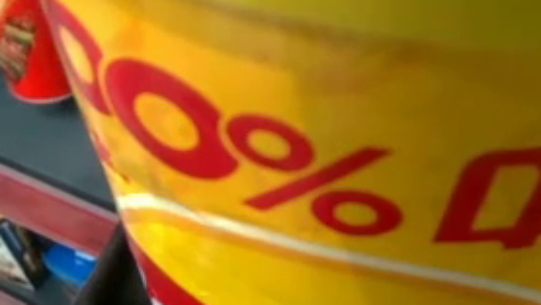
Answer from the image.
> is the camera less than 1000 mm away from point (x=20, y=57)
Yes
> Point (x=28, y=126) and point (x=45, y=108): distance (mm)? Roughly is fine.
22
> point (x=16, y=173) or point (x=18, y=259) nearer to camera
point (x=16, y=173)
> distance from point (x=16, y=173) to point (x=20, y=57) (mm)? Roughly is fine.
94
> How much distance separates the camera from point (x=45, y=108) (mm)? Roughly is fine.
542
